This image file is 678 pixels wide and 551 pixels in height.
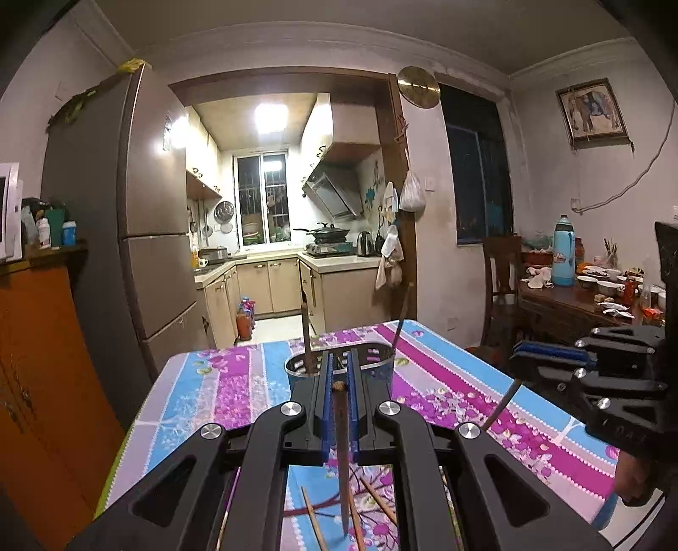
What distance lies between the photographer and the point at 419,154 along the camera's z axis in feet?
4.90

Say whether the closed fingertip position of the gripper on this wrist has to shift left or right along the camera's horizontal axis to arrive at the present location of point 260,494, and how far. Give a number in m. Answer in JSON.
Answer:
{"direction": "left", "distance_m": 0.018}

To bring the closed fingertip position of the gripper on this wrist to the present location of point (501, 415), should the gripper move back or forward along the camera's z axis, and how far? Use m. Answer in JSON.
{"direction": "forward", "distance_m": 0.217}

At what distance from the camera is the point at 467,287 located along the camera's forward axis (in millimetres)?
1793

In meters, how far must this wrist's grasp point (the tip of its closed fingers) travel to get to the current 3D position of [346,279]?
1.70

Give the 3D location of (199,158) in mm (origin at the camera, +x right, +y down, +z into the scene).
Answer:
(-1328, -1245, 2016)

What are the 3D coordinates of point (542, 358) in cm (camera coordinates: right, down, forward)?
(12.0, 4.1, 11.5)

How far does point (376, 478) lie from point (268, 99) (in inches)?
104.87

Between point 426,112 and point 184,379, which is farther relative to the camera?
point 426,112

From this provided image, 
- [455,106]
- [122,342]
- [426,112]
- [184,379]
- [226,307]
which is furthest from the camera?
[226,307]

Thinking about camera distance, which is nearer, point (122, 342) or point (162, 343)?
point (122, 342)

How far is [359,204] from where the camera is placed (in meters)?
2.37

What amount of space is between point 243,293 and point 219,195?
130.5 cm

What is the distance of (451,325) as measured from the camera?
5.947 feet

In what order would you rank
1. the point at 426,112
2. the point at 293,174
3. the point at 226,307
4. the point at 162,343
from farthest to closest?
the point at 293,174, the point at 226,307, the point at 426,112, the point at 162,343

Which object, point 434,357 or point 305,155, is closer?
point 434,357

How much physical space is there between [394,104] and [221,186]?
8.396 feet

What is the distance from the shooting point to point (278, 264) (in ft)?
10.31

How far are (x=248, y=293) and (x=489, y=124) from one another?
3215 mm

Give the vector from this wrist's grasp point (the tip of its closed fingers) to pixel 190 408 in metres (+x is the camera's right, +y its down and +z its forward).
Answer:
(-0.297, 0.207, 0.295)

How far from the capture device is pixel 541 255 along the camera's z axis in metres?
1.58

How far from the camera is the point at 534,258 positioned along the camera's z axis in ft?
5.38

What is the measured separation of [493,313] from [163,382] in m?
2.09

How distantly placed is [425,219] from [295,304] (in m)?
2.13

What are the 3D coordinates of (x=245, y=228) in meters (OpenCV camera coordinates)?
(-1.314, -0.851, 3.459)

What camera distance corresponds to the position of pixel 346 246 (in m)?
2.34

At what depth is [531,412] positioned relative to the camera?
33.1 cm
